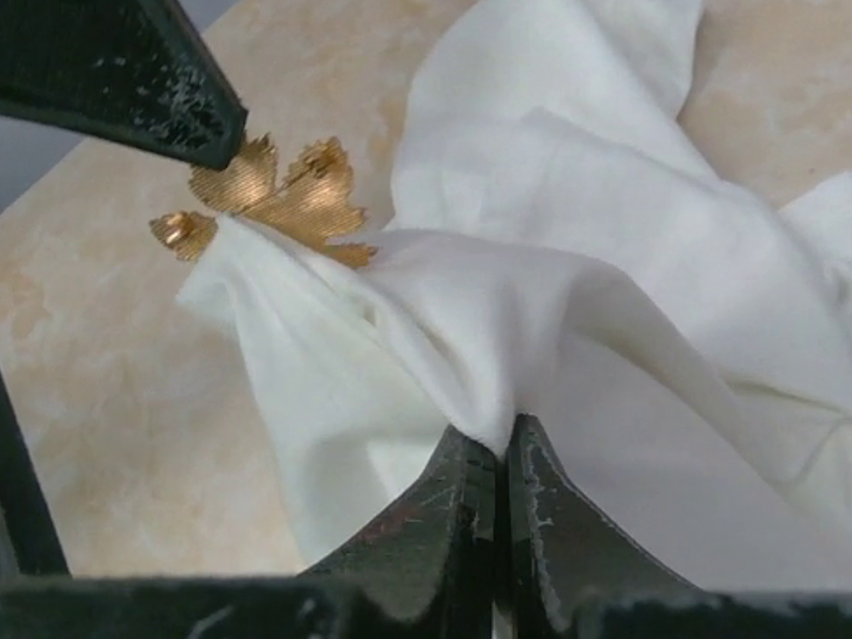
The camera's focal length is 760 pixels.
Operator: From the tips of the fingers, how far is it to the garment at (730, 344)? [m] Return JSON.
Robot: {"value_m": 0.13}
